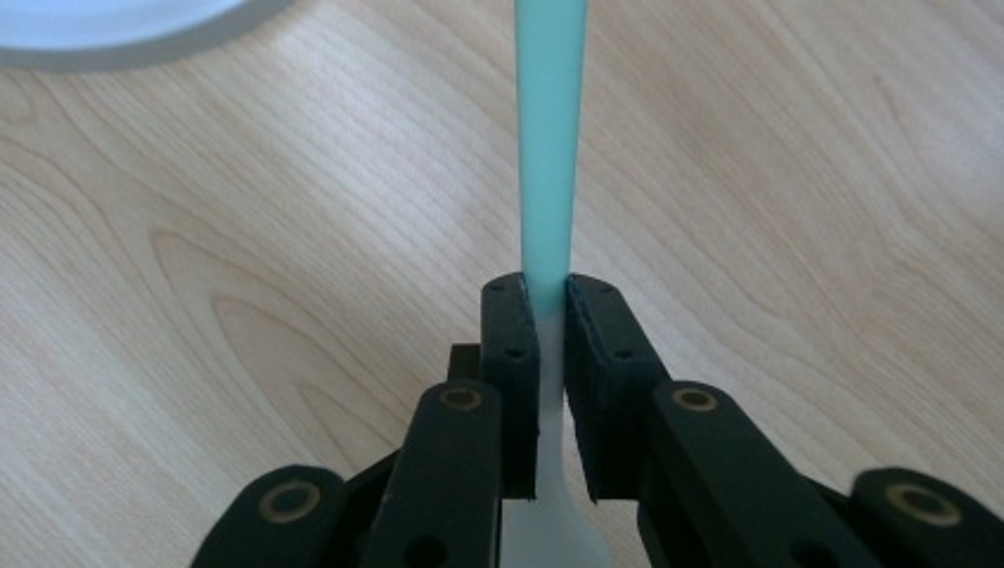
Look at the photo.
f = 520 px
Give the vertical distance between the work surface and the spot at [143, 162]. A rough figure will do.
0in
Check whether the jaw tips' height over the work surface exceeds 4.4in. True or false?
false
